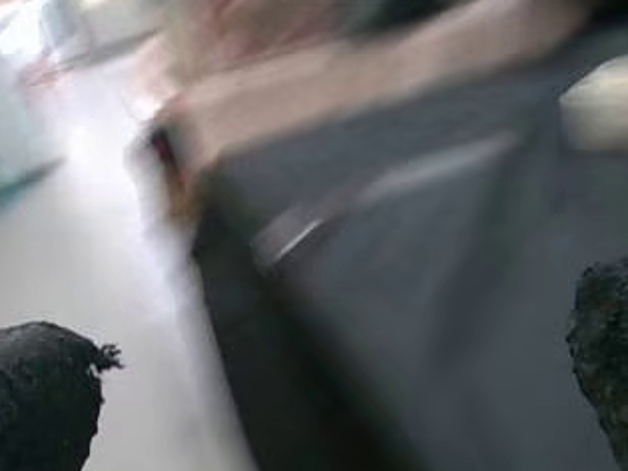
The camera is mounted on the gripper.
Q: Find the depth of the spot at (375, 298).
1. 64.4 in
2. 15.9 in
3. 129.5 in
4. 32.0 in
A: 2.
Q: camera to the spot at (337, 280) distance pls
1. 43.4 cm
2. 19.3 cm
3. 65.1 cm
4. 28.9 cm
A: 1.
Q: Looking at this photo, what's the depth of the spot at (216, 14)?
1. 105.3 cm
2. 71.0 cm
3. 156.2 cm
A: 1.
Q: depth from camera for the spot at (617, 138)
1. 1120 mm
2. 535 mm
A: 2.
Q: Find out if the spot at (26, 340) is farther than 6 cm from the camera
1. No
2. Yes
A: 2.
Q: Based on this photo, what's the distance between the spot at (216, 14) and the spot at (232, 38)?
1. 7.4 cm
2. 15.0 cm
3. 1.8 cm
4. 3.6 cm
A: 4.
